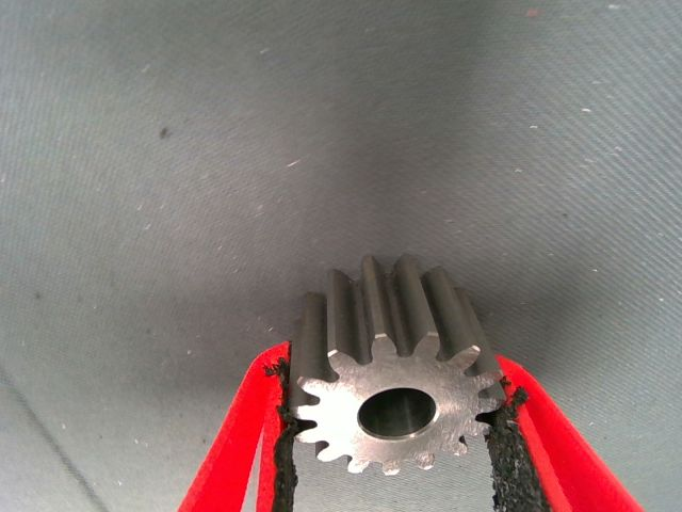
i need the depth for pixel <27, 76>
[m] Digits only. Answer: 0.065
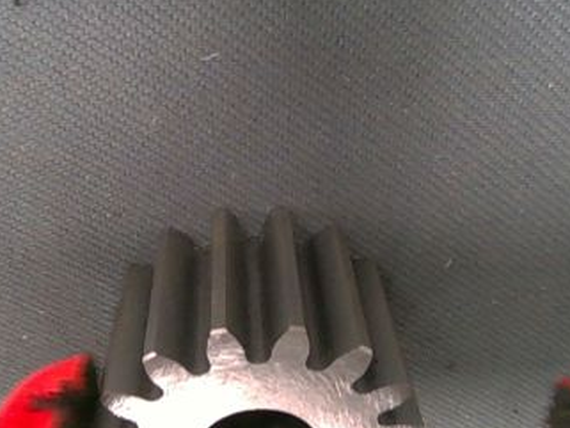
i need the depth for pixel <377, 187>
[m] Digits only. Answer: 0.093
